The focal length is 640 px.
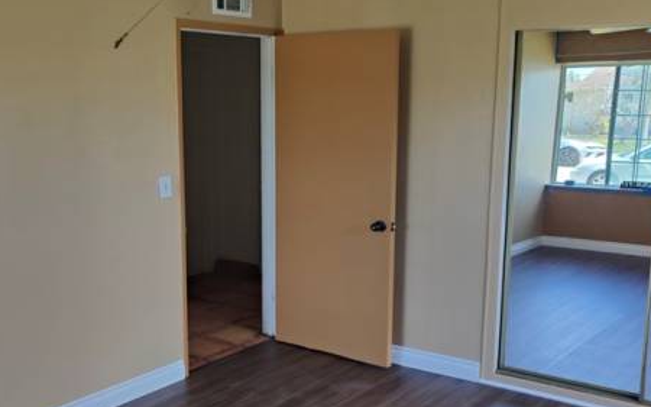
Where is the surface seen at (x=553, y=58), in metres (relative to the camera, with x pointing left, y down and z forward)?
(-1.40, -0.90, 4.09)

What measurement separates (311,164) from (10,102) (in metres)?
1.91

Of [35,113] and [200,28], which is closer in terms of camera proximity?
[35,113]

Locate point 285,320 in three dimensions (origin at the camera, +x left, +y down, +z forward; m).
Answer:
(0.28, 0.81, 4.42)

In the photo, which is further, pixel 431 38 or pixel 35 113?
pixel 431 38

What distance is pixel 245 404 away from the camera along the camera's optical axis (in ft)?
11.6

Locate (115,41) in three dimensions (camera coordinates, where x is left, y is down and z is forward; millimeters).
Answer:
(1094, -841, 3210)

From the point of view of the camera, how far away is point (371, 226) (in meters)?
3.95

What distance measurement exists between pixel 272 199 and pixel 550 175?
1.91 meters

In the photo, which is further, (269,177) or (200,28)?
(269,177)

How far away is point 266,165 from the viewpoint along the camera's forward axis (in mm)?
4341

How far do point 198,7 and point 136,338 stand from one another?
1.93m

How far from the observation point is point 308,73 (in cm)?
405

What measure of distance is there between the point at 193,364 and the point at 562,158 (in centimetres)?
284

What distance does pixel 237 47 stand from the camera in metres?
5.72

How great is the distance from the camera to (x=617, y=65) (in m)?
4.05

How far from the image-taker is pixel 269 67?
167 inches

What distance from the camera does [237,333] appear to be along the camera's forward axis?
4587mm

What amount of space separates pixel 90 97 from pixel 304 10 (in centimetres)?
163

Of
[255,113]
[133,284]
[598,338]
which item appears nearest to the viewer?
[133,284]

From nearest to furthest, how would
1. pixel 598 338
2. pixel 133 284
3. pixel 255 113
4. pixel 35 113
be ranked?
pixel 35 113
pixel 133 284
pixel 598 338
pixel 255 113

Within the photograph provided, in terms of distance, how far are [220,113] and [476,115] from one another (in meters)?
2.87

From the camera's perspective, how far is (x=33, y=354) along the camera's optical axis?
9.88 ft
